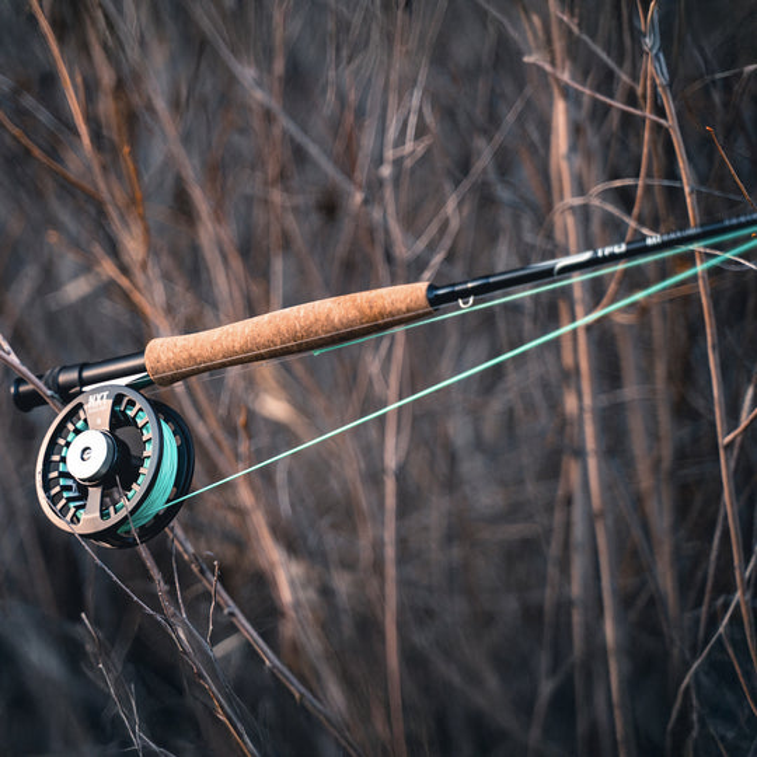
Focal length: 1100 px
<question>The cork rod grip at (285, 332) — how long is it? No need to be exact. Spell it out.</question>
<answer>Seven inches.</answer>
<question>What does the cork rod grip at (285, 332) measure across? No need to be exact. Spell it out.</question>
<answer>One inch.</answer>
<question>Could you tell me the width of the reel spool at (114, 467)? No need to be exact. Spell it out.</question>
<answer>Four inches.</answer>
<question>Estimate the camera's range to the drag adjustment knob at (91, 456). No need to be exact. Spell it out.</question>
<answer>Twenty-five inches.</answer>
